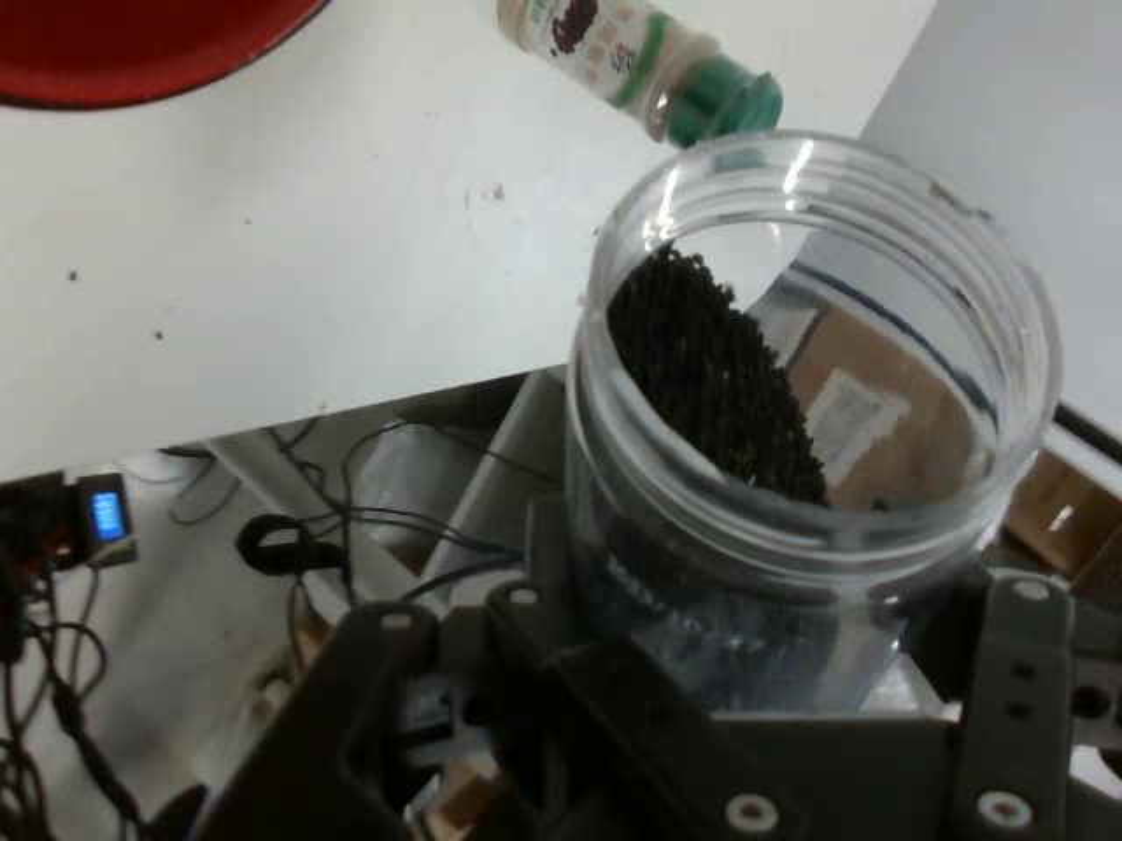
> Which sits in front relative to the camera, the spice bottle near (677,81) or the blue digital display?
the spice bottle
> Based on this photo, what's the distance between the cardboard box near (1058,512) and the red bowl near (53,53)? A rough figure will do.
approx. 201 cm
